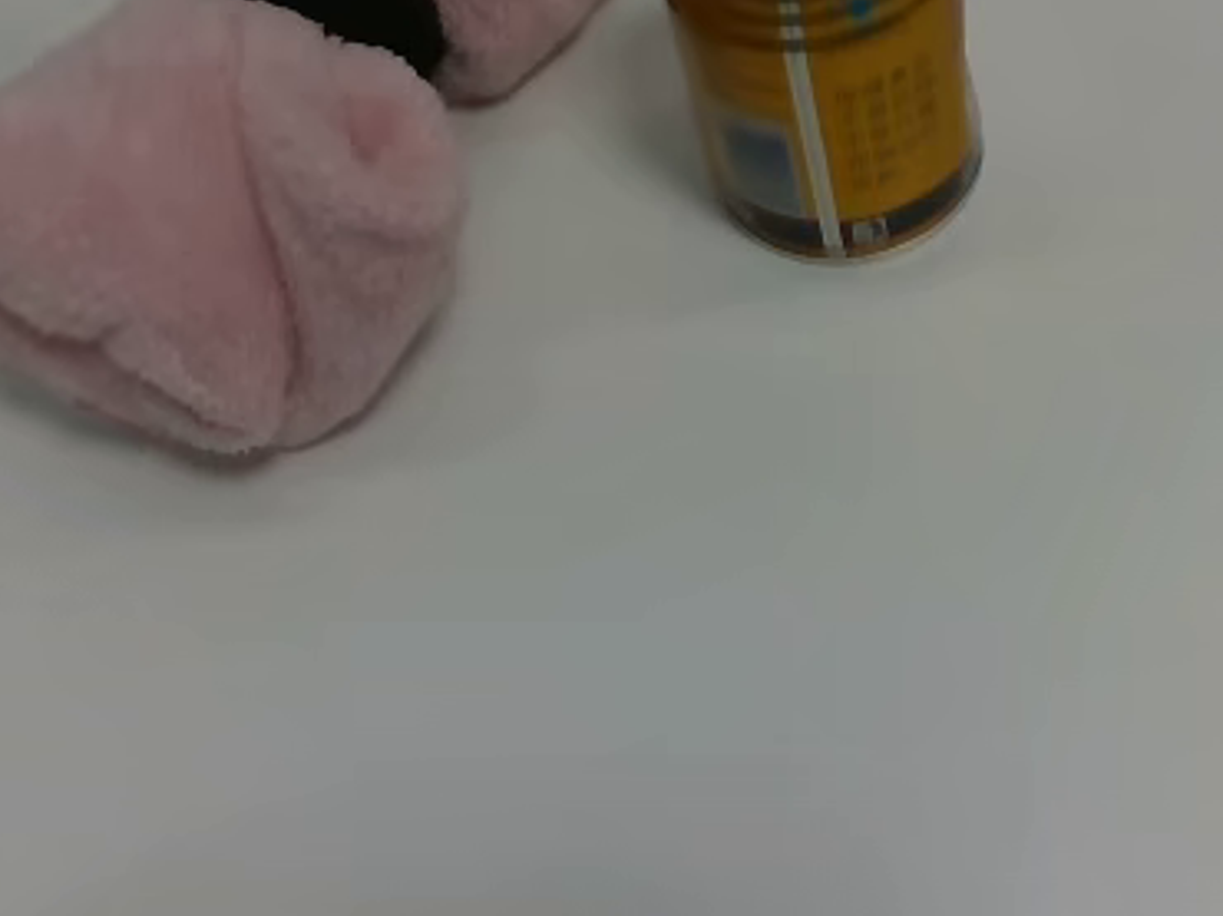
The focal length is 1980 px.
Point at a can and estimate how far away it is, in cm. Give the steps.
Pixel: (818, 11)
Endpoints: (675, 27), (964, 3)
Apparent size = sqrt((964 - 675)^2 + (27 - 3)^2) = 290 px
Real size ≈ 5.8 cm
Depth = focal length * real size / apparent size = 1980 * 5.8 / 290 = 39.6 cm
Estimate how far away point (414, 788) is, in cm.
37.0
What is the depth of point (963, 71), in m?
0.416
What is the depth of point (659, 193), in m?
0.454
